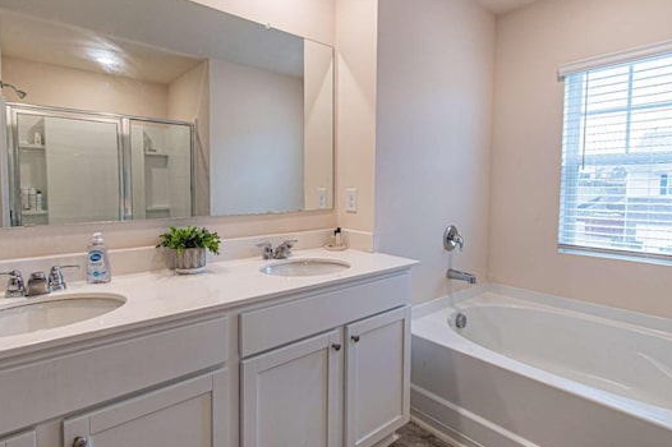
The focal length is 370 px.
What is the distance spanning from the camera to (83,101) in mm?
1318

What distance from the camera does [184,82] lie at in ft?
5.14

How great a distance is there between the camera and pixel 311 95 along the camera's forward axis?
204 centimetres

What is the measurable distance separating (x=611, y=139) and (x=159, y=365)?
2.61 meters

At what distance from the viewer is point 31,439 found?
32.3 inches

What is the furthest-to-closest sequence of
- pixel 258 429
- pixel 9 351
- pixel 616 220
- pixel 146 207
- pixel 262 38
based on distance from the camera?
1. pixel 616 220
2. pixel 262 38
3. pixel 146 207
4. pixel 258 429
5. pixel 9 351

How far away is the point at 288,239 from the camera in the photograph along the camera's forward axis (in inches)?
75.6

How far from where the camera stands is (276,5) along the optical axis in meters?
1.83

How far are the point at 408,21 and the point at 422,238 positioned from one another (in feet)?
4.08

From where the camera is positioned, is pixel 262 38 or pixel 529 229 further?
pixel 529 229

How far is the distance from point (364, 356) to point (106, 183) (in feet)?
4.12

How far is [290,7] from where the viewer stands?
6.18 ft

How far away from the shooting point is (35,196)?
4.04 ft

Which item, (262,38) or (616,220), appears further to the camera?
(616,220)

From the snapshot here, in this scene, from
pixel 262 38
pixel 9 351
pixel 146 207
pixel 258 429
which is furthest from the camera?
pixel 262 38

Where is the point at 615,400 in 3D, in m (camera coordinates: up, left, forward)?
(-0.68, -1.07, 1.48)

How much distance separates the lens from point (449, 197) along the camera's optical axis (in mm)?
2423

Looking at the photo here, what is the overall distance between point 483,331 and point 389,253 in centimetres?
98

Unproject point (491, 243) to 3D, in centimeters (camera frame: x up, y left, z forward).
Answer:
(-14, -115, 280)

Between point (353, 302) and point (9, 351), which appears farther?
point (353, 302)

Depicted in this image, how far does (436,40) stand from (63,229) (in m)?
2.16

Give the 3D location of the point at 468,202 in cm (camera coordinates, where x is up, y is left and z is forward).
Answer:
(15, -92, 259)

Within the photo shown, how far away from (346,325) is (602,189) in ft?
6.13
